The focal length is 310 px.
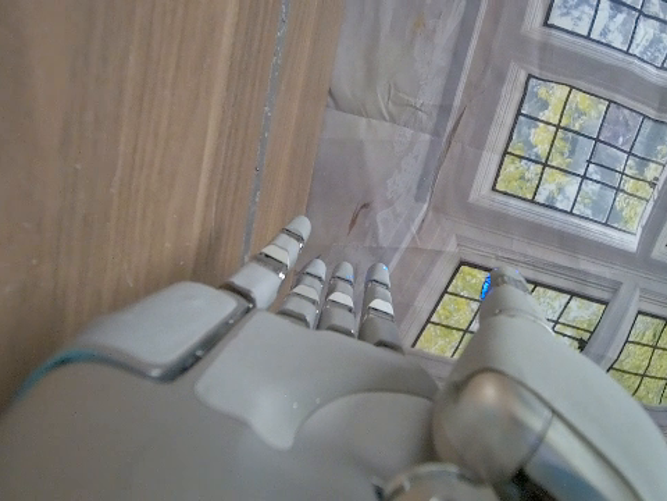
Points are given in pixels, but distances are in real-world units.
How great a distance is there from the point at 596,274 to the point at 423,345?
31.6 centimetres

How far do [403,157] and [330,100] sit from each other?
0.144 m

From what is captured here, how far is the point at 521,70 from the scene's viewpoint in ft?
1.477

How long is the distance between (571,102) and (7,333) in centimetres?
62.4

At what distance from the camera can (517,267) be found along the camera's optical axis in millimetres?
494

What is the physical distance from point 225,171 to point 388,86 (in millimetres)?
370

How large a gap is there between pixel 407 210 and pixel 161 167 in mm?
404

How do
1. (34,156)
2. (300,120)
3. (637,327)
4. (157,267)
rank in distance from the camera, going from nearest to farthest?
(34,156) < (157,267) < (300,120) < (637,327)

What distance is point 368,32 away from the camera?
478 millimetres

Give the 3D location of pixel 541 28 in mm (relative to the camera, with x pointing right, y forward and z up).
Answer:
(309, 441, 303)

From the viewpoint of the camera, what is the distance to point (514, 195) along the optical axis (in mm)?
477

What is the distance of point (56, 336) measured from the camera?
4.25 inches

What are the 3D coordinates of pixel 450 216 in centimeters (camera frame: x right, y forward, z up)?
(19.3, 49.1, 5.1)

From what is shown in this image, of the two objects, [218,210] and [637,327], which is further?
[637,327]

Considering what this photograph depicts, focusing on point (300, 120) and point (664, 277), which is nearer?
point (300, 120)

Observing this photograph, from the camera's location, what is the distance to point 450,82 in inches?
18.33

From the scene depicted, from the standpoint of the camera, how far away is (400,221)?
1.631 feet

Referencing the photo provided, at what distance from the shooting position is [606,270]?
48.7cm

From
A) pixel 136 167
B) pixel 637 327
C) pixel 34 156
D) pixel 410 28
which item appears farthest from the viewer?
pixel 637 327

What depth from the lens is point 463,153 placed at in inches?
18.74

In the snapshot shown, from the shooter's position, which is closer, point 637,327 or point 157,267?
point 157,267

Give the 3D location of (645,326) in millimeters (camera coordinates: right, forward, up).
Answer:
(567, 508, -127)

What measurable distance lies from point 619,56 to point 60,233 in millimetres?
670
